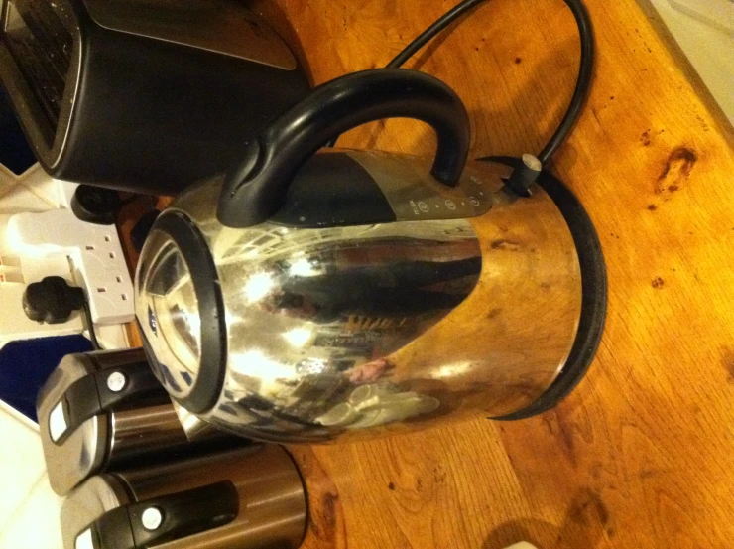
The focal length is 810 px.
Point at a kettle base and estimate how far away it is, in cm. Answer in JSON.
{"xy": [588, 293], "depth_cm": 50.3}
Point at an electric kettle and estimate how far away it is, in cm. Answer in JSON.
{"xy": [370, 280], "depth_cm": 41.0}
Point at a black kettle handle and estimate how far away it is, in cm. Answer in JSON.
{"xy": [334, 120], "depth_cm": 38.0}
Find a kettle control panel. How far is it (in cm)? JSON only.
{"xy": [384, 191], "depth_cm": 42.6}
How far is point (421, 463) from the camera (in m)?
0.617
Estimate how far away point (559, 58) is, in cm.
53.9
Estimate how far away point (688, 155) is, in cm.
47.3
